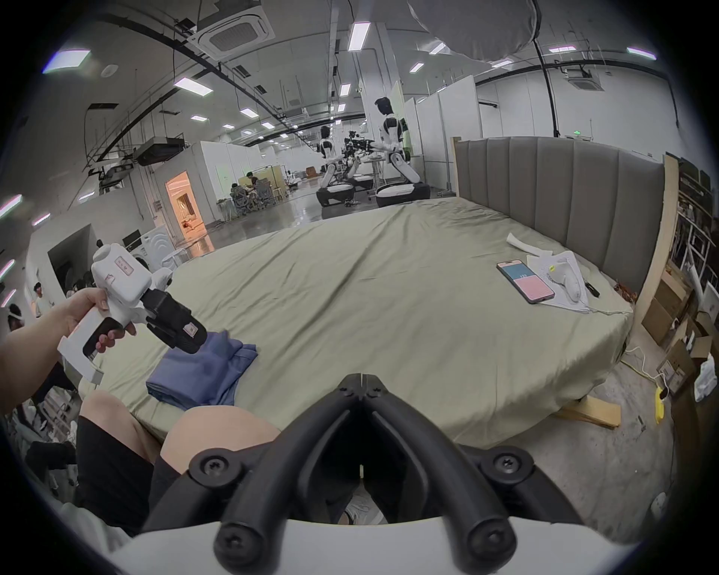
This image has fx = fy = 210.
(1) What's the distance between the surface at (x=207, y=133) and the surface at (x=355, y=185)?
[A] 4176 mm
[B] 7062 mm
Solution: [B] 7062 mm
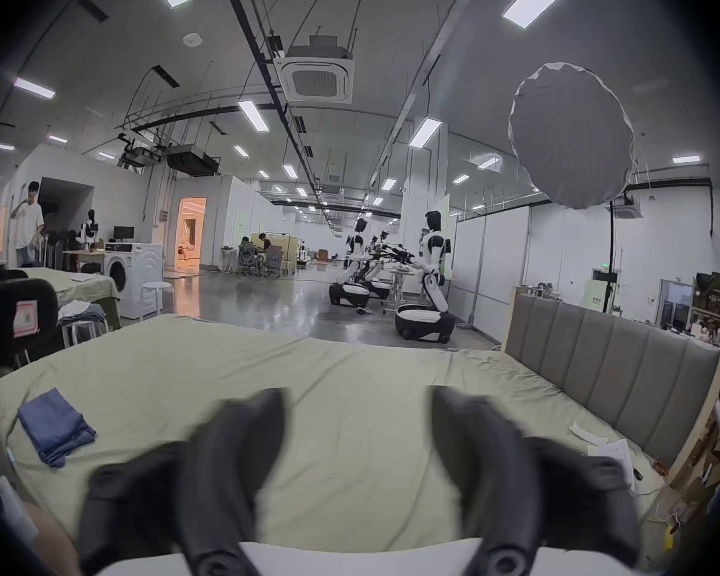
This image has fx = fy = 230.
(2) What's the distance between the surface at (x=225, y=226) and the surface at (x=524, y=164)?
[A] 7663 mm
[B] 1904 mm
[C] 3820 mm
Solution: [A] 7663 mm
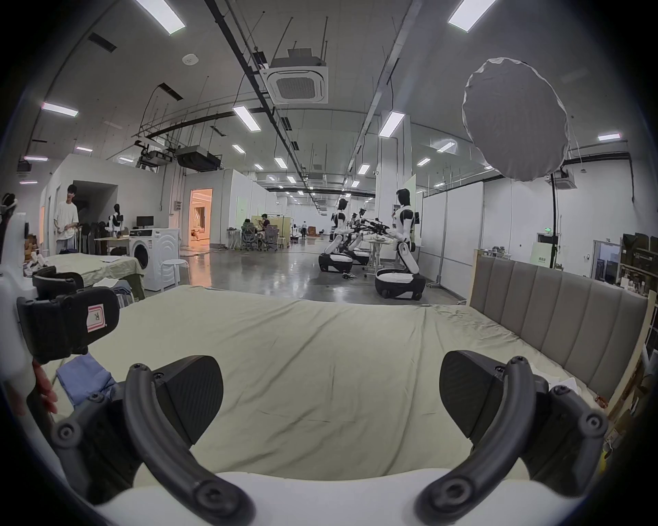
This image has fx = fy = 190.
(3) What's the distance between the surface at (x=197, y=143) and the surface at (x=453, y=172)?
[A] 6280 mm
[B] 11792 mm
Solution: [B] 11792 mm
